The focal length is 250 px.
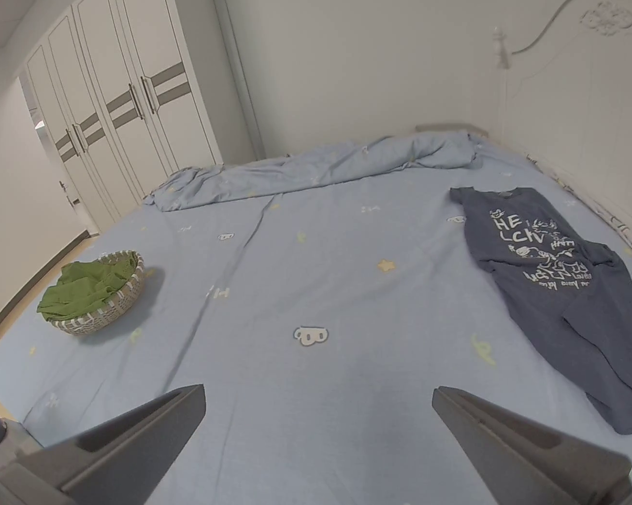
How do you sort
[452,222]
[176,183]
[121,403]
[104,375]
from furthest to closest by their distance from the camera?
[176,183] > [452,222] > [104,375] > [121,403]

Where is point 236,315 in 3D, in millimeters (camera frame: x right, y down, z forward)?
(-139, 110, 417)

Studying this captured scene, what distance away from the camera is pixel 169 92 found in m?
1.196

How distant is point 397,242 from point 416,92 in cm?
149.5

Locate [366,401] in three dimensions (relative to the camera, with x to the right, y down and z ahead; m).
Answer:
(0.059, 0.174, 0.260)

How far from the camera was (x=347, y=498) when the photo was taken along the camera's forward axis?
0.175 meters

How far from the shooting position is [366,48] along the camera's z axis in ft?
4.420

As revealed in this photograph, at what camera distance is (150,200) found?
3.971 ft

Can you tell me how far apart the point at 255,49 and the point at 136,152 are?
1071mm

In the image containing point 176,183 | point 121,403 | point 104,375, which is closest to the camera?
point 121,403

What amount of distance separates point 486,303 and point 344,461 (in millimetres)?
304

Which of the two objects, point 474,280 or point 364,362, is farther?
point 474,280

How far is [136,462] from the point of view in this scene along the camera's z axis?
0.145 ft

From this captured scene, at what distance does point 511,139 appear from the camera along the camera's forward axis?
3.035 ft

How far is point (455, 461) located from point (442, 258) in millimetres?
346

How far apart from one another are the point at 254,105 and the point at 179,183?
921 mm

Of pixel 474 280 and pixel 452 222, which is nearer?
pixel 474 280

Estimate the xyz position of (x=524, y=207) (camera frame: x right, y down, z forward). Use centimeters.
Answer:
(50.9, -11.7, 50.3)

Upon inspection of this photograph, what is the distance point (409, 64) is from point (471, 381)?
182.1cm

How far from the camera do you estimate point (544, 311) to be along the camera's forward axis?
0.281 m

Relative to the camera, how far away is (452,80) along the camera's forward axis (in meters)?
1.360

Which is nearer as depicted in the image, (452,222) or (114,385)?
(114,385)

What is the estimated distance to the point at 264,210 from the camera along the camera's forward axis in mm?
781
